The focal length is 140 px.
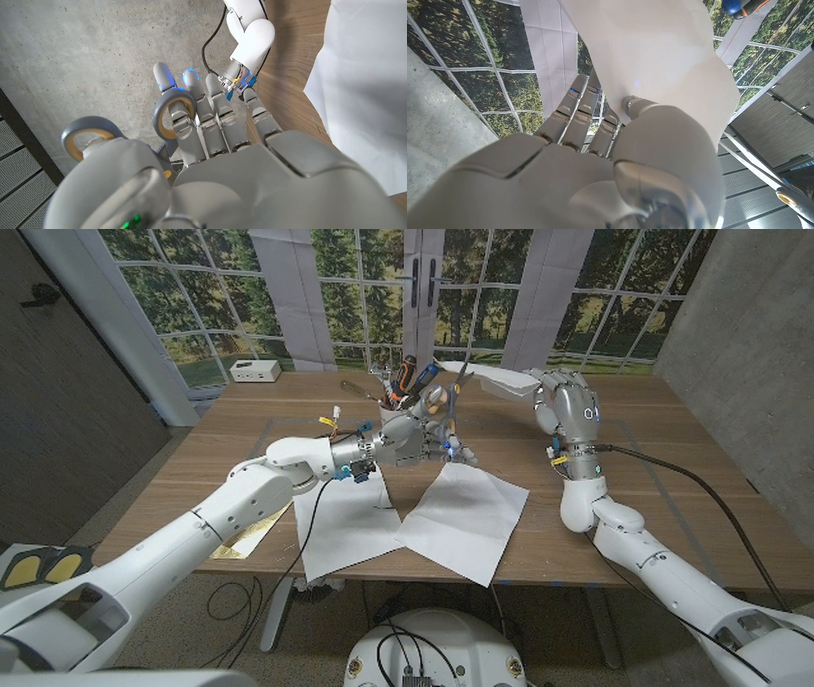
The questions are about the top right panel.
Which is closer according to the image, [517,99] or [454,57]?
[454,57]

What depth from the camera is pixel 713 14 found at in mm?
494

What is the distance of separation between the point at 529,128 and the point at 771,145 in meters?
2.434

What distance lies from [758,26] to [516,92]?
40.05 inches

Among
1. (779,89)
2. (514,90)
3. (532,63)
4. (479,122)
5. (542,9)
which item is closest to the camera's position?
(542,9)

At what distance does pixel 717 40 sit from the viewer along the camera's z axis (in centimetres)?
56.3

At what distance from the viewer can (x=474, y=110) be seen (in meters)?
0.595

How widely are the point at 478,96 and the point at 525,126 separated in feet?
0.728

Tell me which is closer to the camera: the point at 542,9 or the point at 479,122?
the point at 542,9

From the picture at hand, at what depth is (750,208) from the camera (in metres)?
1.397

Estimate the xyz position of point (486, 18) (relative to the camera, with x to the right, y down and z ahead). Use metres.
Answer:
(-0.352, -0.260, 0.394)

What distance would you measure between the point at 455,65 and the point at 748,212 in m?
2.271

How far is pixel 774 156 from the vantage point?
162.0 cm

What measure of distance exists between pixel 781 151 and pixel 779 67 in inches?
53.76

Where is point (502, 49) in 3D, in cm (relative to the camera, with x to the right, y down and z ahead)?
(-35.9, -20.8, 45.9)

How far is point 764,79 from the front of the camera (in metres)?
0.808

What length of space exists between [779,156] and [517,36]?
2512mm

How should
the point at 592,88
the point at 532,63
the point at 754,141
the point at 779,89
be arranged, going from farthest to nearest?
the point at 754,141, the point at 779,89, the point at 532,63, the point at 592,88

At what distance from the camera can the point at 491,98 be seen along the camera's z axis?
0.574m

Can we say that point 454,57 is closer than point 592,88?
No

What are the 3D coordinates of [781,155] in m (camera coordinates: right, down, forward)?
(1.856, 0.377, 1.565)

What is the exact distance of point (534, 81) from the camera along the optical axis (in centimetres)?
56.0

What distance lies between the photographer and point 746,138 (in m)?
1.864
